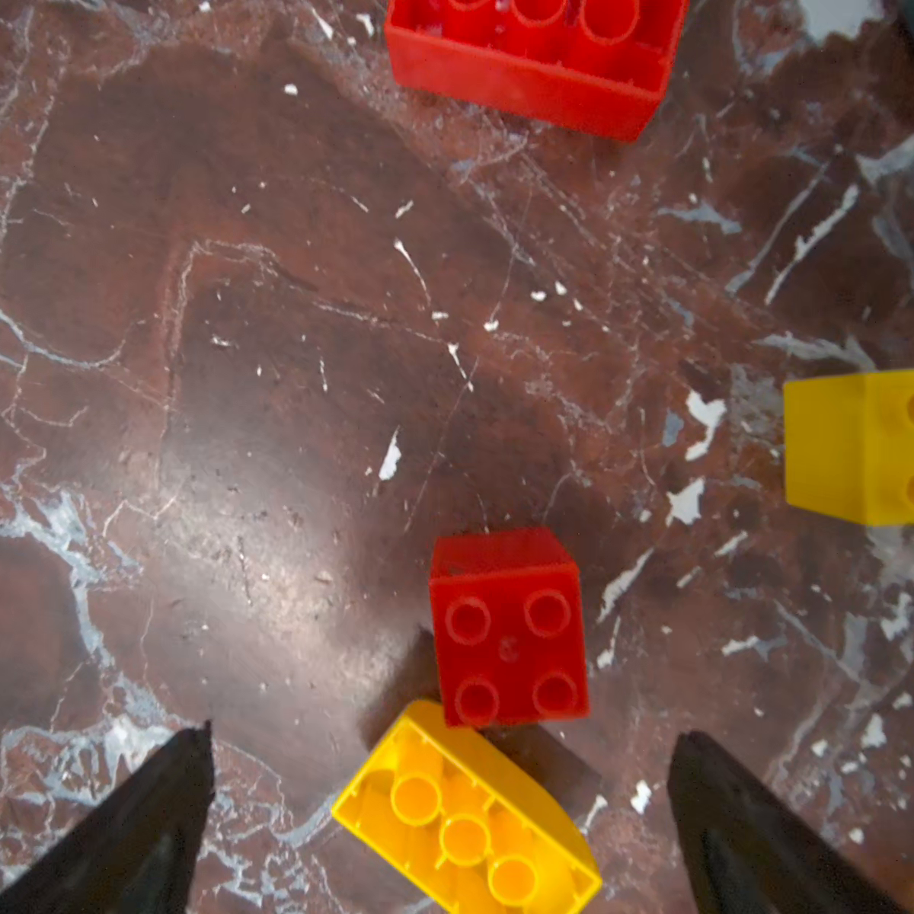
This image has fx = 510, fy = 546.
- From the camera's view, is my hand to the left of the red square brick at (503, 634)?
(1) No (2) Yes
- (2) Yes
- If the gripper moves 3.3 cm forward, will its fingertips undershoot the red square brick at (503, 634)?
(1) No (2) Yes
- (1) No
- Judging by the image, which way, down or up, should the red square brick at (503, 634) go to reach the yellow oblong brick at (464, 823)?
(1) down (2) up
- (1) down
